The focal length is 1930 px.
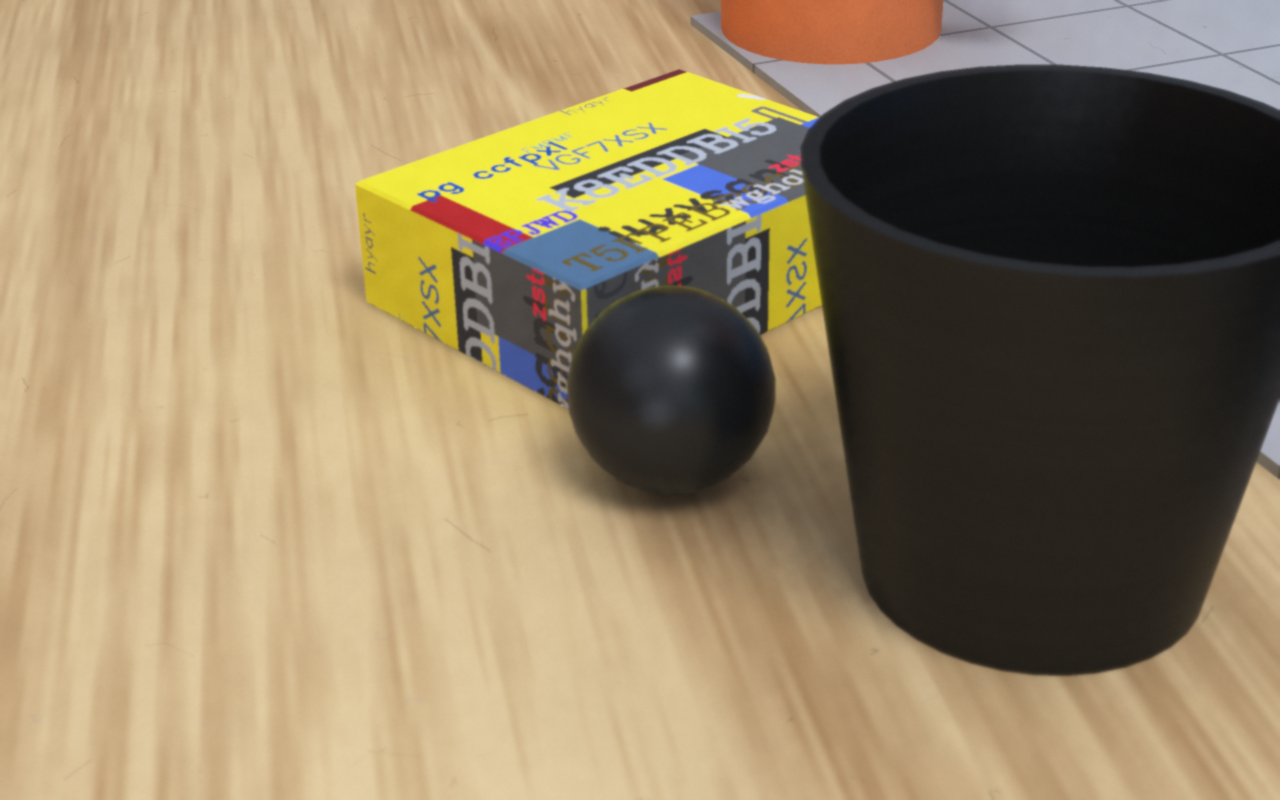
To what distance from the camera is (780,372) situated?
1.321ft

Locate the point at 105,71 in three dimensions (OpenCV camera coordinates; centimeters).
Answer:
(-15.7, -9.7, 56.9)

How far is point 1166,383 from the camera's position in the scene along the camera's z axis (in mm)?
276

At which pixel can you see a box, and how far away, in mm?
(594, 222), 397 mm

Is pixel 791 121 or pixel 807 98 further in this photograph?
pixel 807 98

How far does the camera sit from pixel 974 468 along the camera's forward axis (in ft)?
0.95

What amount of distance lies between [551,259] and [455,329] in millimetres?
37

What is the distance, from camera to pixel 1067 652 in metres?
0.31

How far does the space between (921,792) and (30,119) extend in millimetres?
352

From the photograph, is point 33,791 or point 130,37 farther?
point 130,37

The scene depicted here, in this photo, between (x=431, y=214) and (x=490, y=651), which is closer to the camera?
(x=490, y=651)

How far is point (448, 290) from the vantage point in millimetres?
406

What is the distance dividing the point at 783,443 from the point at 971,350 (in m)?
0.10

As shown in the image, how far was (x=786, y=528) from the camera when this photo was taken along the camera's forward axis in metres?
0.35

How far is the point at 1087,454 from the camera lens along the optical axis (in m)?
0.28

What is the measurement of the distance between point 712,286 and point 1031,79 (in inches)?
3.52

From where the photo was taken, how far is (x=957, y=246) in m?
0.34

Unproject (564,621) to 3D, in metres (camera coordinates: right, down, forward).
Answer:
(-0.013, 0.038, 0.328)
